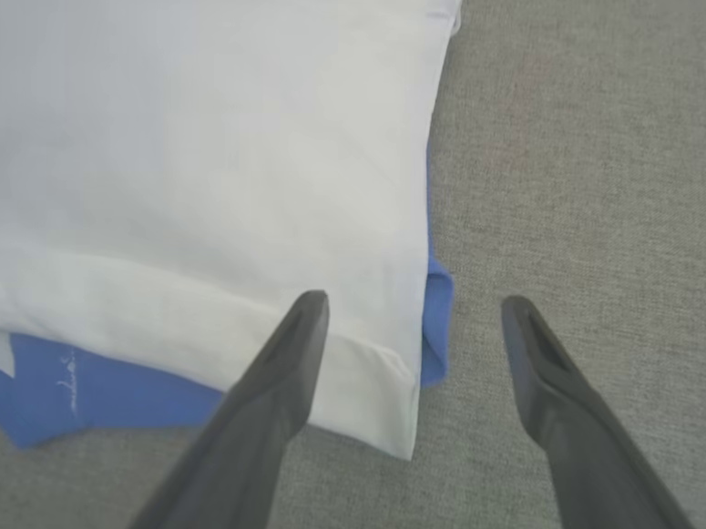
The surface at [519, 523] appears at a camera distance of 13 centimeters.
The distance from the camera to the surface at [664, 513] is 5 centimeters.
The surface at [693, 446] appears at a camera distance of 13 centimeters.
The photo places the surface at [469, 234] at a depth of 16 centimeters.
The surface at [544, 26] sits 20 centimeters from the camera.
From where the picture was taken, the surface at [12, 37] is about 18 centimeters away.
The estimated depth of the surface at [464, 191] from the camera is 17 centimeters.
